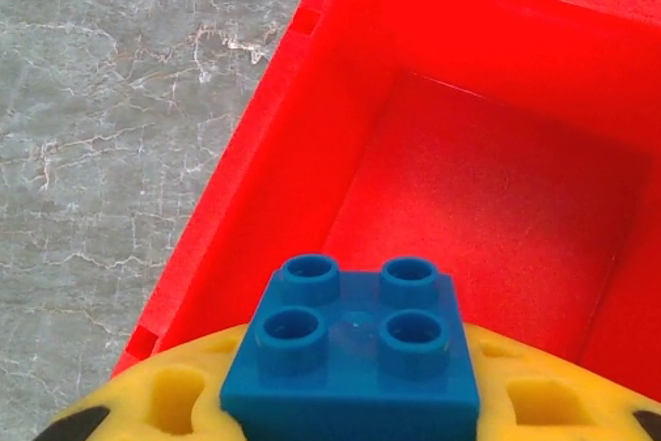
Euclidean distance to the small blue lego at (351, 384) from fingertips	3 centimetres
